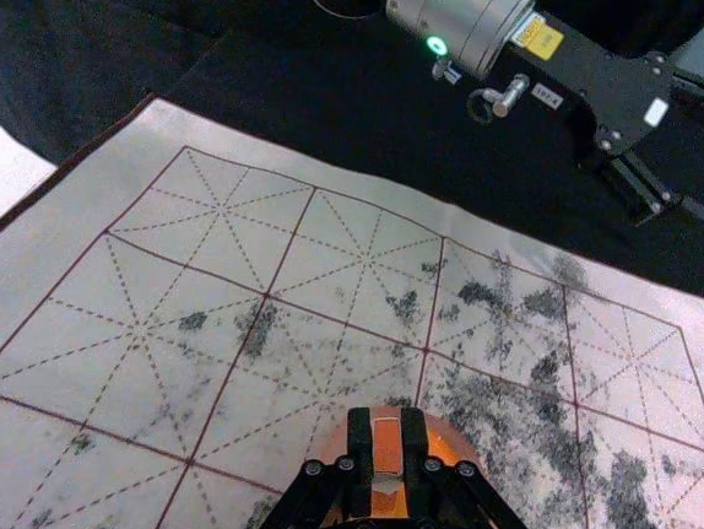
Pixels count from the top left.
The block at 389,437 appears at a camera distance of 15.7 centimetres.
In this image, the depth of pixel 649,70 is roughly 27.3 centimetres.
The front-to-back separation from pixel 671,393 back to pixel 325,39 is 18.4 centimetres.
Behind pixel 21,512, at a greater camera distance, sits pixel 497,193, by 21.6 centimetres.
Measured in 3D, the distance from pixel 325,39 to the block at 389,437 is 44.8 centimetres.
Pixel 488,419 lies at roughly 26.7 centimetres from the camera.
